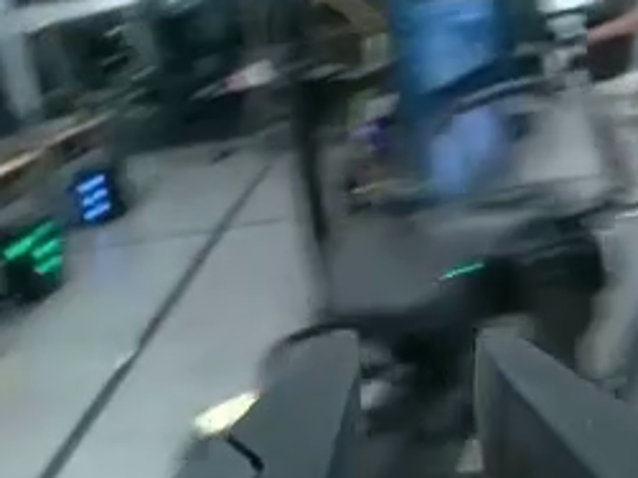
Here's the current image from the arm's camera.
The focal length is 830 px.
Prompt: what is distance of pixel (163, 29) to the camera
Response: 178.3 inches.

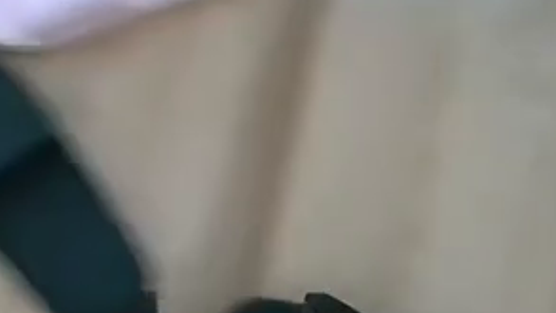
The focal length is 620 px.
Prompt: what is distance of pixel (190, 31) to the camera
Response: 18.3 inches.

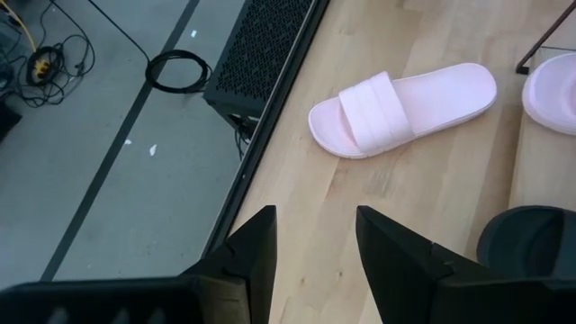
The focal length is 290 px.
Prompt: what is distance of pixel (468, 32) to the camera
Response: 17.1 inches.

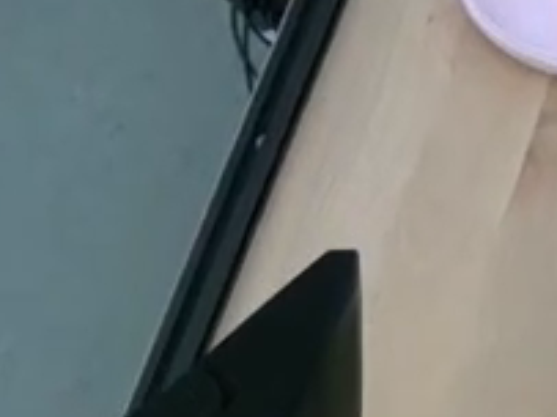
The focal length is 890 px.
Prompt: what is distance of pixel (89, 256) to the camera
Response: 56.5 inches.

